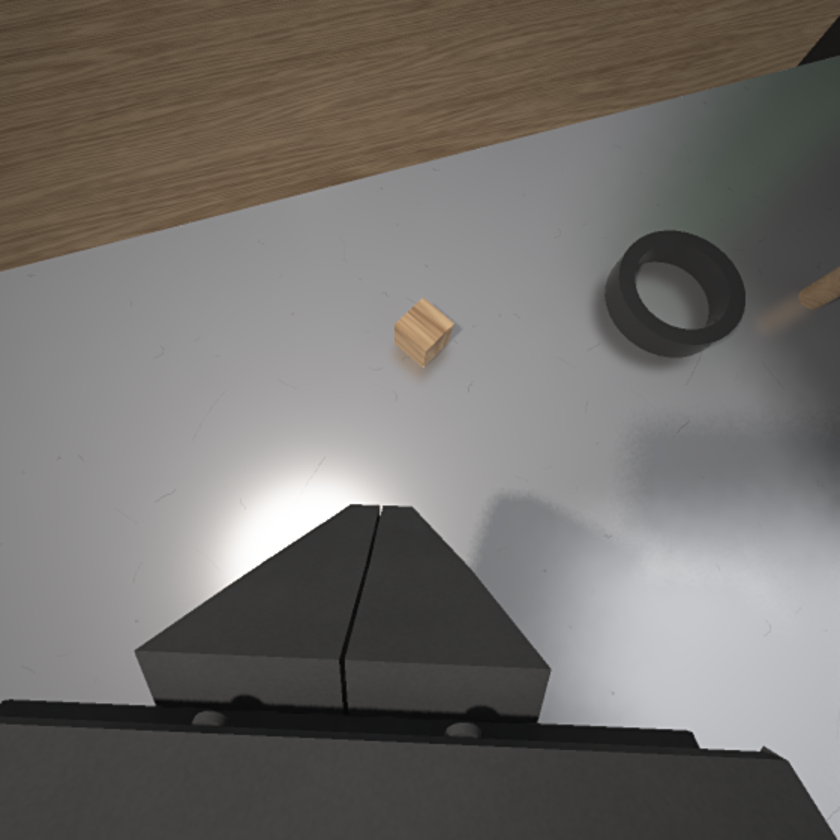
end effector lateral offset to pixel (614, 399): Right by 15.4 centimetres.
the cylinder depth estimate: 36.1 centimetres.
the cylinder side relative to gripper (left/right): Right.
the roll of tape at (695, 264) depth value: 37.0 centimetres.
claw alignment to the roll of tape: Right by 23.1 centimetres, up by 2.1 centimetres.
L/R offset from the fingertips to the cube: Right by 0.7 centimetres.
